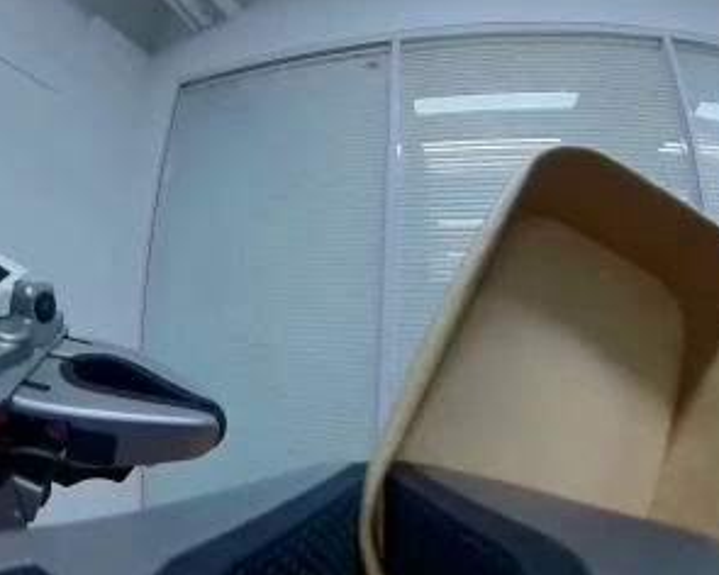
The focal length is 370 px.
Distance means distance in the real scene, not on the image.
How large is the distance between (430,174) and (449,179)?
6.8cm

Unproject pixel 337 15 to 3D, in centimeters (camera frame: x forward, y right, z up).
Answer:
(134.4, -10.1, 115.0)

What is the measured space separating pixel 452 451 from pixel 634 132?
138.1 centimetres

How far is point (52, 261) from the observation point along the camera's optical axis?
1.17 meters

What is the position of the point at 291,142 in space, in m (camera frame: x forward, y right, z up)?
(1.326, -0.260, 0.548)

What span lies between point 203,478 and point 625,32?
7.615ft

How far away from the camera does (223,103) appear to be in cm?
144.6

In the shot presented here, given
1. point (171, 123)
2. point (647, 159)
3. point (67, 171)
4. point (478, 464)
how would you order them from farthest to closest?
point (171, 123) > point (67, 171) > point (647, 159) > point (478, 464)

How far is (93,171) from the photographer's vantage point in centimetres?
134.4

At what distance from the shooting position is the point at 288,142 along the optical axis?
1329 mm

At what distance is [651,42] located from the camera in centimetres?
99.7

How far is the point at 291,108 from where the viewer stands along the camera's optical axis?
1.35 meters

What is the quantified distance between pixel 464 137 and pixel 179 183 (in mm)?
1161

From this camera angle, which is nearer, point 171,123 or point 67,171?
point 67,171

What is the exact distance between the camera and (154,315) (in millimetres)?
1408

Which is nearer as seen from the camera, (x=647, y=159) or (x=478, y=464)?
(x=478, y=464)

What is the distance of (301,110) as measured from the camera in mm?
1334

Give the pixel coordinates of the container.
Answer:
(598, 356)
